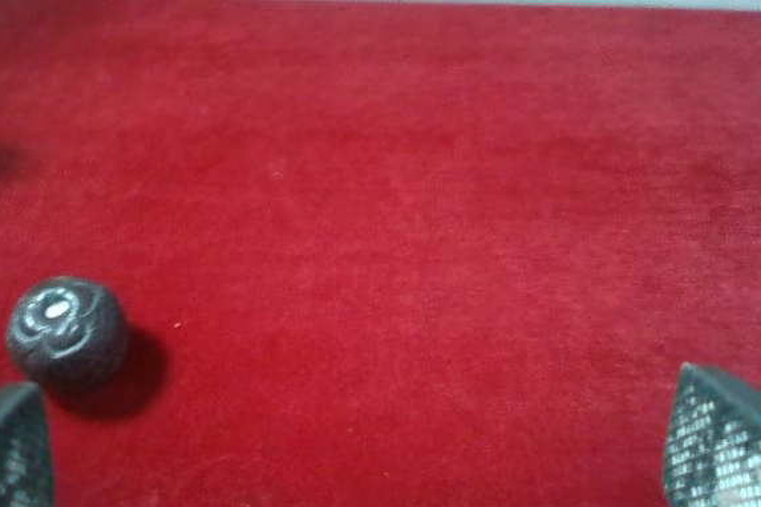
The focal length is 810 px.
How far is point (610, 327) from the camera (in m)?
0.454
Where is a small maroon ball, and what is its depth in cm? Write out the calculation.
Pixel: (67, 331)
Edge pixels: (8, 325), (126, 345)
Span in pixels = √((126 - 8)² + (345 - 325)²) = 120 px
Actual span ≈ 5.7 cm
Distance = focal length · actual span / span in pixels = 810 · 5.7 / 120 = 38.5 cm
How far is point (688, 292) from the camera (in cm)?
46.8
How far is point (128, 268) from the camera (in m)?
0.482
